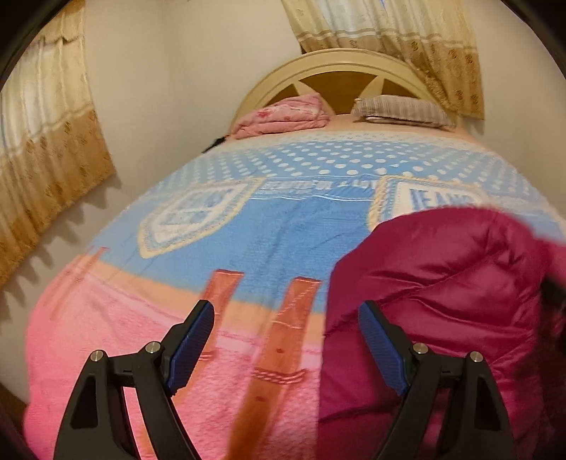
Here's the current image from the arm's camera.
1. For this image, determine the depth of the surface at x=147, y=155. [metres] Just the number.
1.433
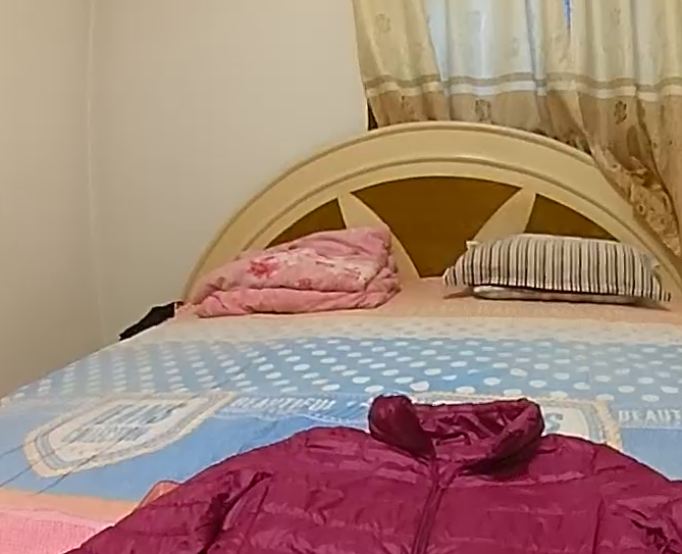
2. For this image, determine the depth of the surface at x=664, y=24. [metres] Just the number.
1.740
